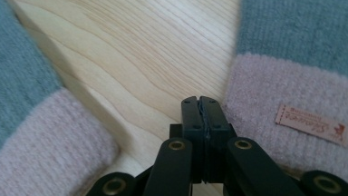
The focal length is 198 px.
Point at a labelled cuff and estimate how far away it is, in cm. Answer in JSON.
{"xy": [298, 108], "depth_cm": 8.9}
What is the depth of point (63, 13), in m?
0.14
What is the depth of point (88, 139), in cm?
10.4
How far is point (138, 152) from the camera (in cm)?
11.6
